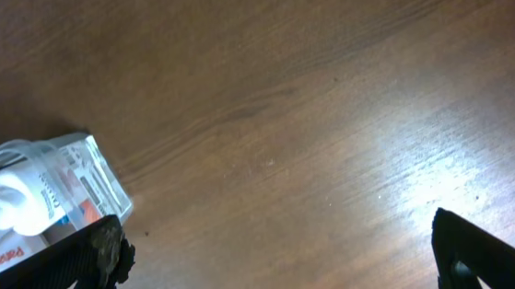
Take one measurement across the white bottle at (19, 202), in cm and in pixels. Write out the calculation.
Real span: about 6.1 cm
Edge pixels: (18, 232), (22, 162)
Span in the image = sqrt((22 - 18)^2 + (232 - 162)^2) = 70 px
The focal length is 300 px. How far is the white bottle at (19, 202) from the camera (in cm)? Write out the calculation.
Distance from the camera = focal length * real span / span in the image = 300 * 6.1 / 70 = 26.1 cm
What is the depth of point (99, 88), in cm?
32.9
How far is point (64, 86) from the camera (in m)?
0.328
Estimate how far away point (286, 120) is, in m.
0.336
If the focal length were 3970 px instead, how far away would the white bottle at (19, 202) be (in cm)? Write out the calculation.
Distance from the camera = focal length * real span / span in the image = 3970 * 6.1 / 70 = 346.0 cm
